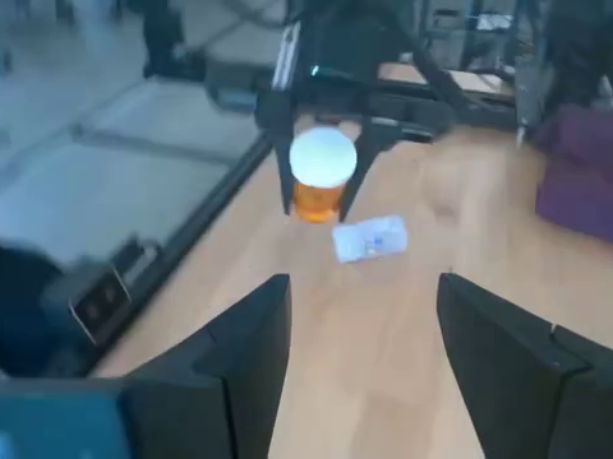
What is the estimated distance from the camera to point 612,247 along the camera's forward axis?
14.40 inches

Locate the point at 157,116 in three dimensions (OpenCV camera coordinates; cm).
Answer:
(-78.7, -60.2, 224.1)

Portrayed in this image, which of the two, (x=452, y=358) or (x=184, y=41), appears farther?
(x=184, y=41)

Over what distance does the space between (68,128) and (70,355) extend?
2227mm

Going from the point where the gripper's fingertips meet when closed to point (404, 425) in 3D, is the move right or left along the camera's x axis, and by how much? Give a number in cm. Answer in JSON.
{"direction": "right", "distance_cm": 4.6}

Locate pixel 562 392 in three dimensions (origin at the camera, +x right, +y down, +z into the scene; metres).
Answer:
(0.038, 0.024, 0.059)

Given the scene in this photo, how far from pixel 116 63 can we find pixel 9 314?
2.980 meters

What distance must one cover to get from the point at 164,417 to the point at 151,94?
2699 millimetres

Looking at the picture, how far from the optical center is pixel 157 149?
1.977 metres

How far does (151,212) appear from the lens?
161.9 centimetres

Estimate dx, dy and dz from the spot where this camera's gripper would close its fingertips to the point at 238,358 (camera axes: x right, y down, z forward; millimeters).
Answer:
(-27, 1, -46)

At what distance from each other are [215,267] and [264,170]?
0.511 ft

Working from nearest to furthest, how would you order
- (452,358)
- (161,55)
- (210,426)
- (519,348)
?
(210,426) → (519,348) → (452,358) → (161,55)

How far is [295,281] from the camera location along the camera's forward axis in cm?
35.3

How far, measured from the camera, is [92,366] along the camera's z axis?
0.302 meters

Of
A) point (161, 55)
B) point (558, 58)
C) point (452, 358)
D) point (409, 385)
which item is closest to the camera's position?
point (452, 358)

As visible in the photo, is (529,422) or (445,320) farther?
(445,320)

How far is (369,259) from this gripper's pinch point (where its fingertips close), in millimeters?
262

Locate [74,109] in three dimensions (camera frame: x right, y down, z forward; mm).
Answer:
(-1272, -665, 2336)

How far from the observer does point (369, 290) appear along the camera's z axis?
13.47 inches

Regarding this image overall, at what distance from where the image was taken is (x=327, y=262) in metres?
0.368

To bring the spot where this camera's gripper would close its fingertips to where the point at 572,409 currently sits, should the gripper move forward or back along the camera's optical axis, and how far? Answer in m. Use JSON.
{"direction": "back", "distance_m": 0.052}

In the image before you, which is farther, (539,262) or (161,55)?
(161,55)

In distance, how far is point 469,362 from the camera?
0.285 feet

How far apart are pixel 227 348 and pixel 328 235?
332 millimetres

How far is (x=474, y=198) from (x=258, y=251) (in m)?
0.233

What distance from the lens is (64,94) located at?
2.484 m
